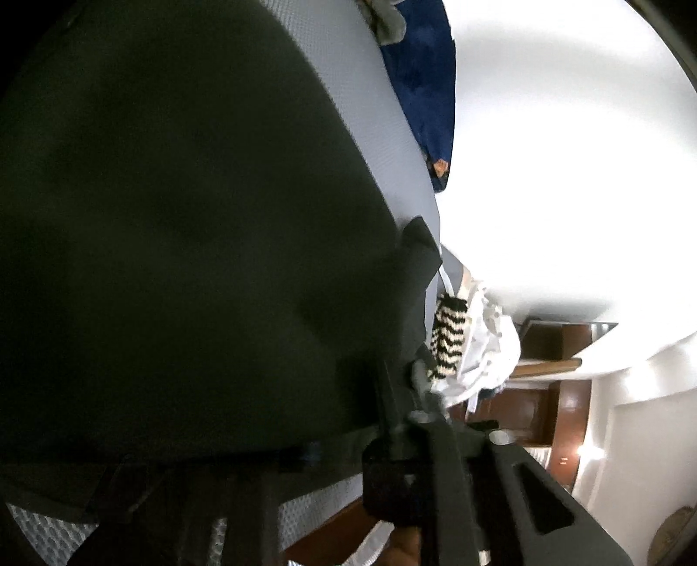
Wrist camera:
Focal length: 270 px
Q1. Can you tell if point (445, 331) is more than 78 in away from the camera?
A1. no

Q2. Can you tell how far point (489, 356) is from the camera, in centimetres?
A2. ~109.7 cm

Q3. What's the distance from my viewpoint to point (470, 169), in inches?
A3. ~21.8 in

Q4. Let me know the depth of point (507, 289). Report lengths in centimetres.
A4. ~104.3 cm

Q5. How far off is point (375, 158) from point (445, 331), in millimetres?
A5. ~653 mm

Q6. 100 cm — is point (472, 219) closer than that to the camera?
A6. yes

